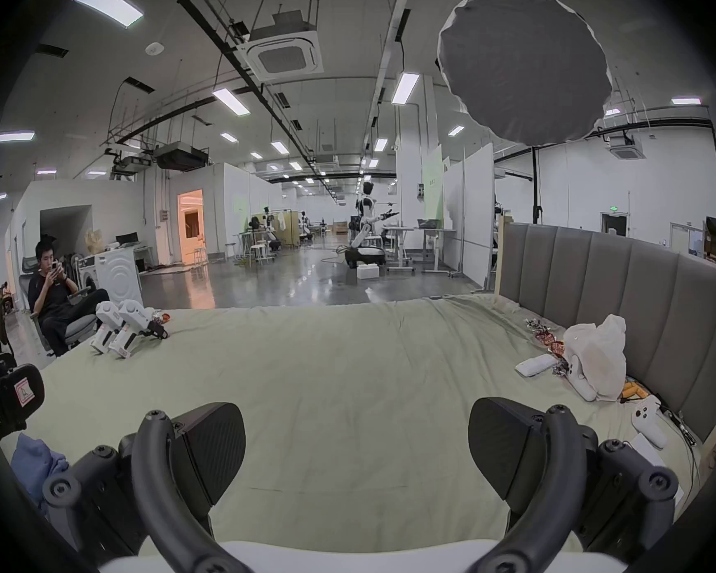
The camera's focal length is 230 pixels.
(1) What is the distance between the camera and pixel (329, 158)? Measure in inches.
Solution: 266.0
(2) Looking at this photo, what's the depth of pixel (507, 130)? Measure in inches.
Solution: 32.5
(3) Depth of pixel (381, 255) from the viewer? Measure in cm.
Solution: 392.1
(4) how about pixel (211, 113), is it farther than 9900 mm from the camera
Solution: no
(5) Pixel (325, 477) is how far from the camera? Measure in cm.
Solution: 26.3
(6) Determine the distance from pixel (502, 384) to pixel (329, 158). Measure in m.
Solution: 7.753
